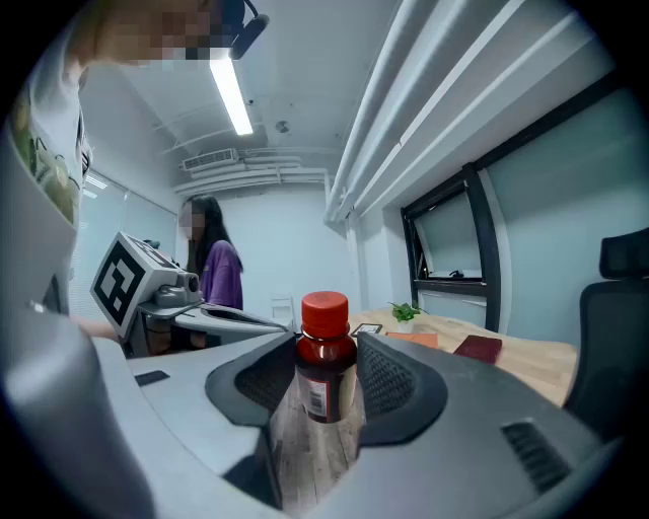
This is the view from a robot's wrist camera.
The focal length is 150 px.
Depth to the spot at pixel (267,141), please. No need to be exact.
It's 7 ft away.

If I'm looking through this camera, how far away is the spot at pixel (242,148)? No need to be exact.
Roughly 7 ft.

What's the length of the vector from the spot at pixel (238,199) to the spot at pixel (242,148)? No need to be exact.
3 ft

How far does the spot at pixel (267,141) sit from the spot at pixel (281,154)? No need to be exact.
Approximately 1 ft.

The spot at pixel (311,282) is how far from the camera? No need to be exact.
I'd say 8 ft.

depth of the spot at pixel (356,226)
No need to be exact.
Somewhere near 8 ft.

Out of the spot at pixel (281,154) and the spot at pixel (238,199), which one is the farther away?
Probably the spot at pixel (238,199).

What is the distance between the camera and the spot at pixel (241,255)? No need to be exact.
The depth is 8 ft.

